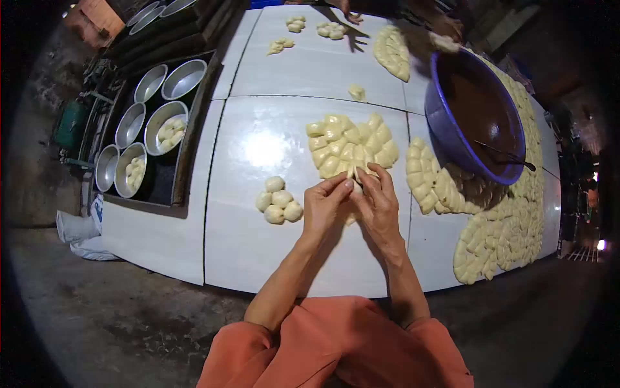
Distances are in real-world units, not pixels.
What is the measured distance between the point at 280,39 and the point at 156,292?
134.5 centimetres

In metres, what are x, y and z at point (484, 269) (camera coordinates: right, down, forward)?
(0.580, 0.245, 0.430)

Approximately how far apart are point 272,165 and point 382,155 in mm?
260

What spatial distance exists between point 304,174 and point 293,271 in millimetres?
223

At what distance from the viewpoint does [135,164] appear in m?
0.409

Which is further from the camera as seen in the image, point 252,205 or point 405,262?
point 252,205

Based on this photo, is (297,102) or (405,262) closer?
(405,262)

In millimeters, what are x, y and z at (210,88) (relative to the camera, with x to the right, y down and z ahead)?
(-286, -307, 457)

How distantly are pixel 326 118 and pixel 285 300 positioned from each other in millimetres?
410

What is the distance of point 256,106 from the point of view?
1.537 feet

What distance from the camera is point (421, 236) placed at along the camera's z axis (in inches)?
17.37

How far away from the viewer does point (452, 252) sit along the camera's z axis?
444mm

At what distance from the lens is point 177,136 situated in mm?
420

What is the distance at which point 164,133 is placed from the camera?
1.371 feet

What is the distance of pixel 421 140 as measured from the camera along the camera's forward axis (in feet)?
1.495

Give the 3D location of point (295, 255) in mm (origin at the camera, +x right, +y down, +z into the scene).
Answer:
(-24, 101, 327)

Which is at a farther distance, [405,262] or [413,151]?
[413,151]

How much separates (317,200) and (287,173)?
137 mm

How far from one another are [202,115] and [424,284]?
763mm

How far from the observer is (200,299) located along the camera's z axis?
86.8 centimetres

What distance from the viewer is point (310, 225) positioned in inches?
13.11
